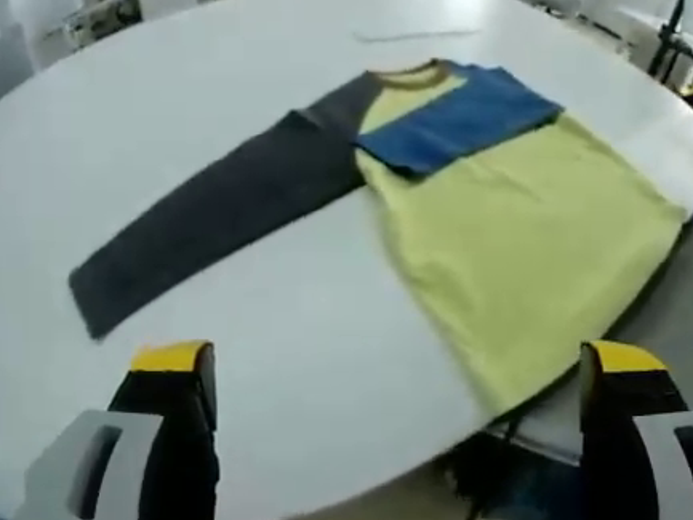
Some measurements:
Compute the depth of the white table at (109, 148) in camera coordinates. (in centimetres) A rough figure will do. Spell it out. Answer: Thirty-seven centimetres
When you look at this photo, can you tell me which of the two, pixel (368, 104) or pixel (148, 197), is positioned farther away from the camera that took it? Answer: Pixel (368, 104)
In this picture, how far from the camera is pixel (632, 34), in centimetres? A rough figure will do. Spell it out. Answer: One hundred twenty-six centimetres
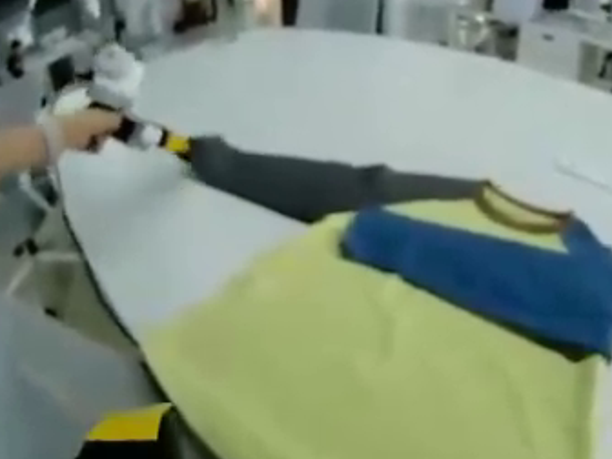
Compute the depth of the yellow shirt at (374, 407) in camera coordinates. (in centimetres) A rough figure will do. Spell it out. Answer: Twenty-six centimetres
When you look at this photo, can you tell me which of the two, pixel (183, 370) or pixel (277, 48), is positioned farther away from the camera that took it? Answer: Pixel (277, 48)
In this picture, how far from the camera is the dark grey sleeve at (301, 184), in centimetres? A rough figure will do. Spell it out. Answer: Fifty-two centimetres
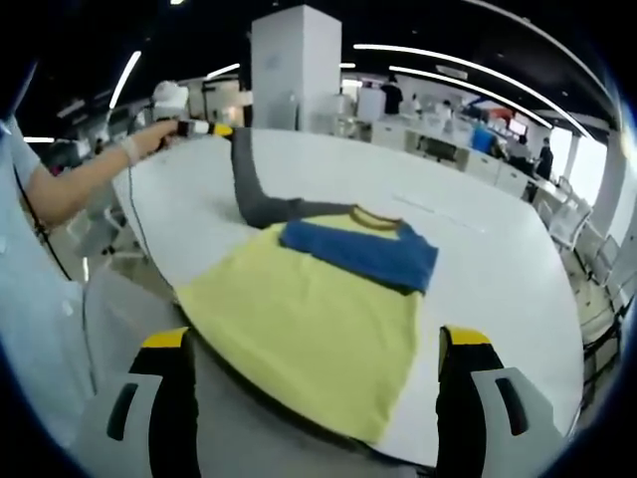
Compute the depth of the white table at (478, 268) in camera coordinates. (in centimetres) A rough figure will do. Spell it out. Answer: Thirty-six centimetres
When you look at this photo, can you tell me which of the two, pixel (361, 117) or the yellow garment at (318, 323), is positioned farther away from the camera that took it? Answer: Pixel (361, 117)
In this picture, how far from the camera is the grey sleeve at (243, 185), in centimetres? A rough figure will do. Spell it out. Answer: Forty-five centimetres
